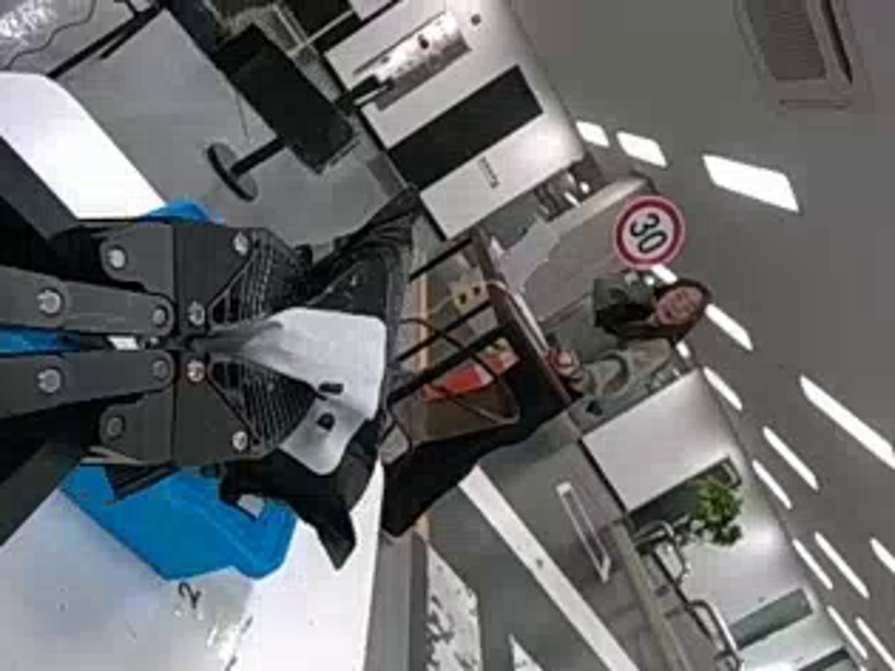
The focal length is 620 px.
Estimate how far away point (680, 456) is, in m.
7.561
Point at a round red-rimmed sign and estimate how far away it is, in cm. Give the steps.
Pixel: (649, 237)
Endpoints: (615, 233), (683, 233)
Apparent size = 683 - 615 = 68 px
Real size ≈ 43.3 cm
Distance from the camera = focal length * real size / apparent size = 620 * 43.3 / 68 = 394.8 cm
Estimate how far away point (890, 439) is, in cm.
434.9
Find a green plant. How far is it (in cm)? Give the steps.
Pixel: (720, 504)
Endpoints: (716, 481), (716, 544)
Apparent size = 544 - 481 = 63 px
Real size ≈ 74.2 cm
Distance from the camera = focal length * real size / apparent size = 620 * 74.2 / 63 = 730.2 cm
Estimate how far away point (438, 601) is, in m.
2.626
